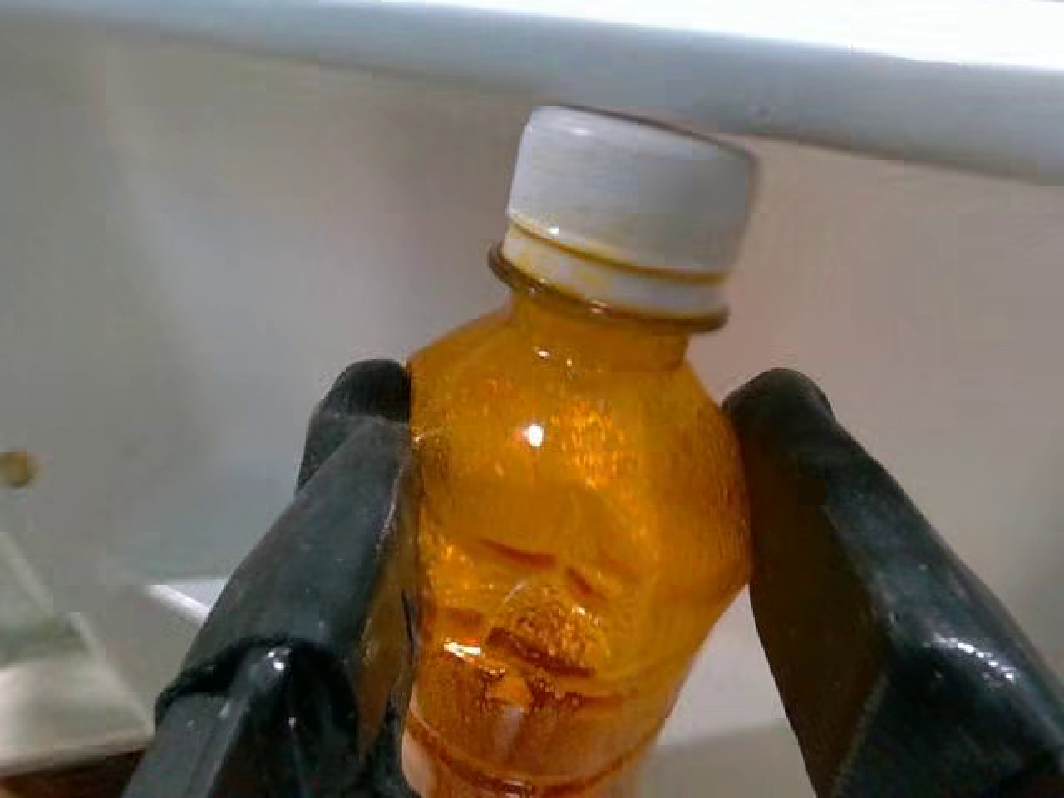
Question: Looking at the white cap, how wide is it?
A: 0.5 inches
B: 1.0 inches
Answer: B: 1.0 inches

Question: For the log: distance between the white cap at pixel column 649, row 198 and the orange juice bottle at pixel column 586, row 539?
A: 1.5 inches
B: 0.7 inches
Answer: A: 1.5 inches

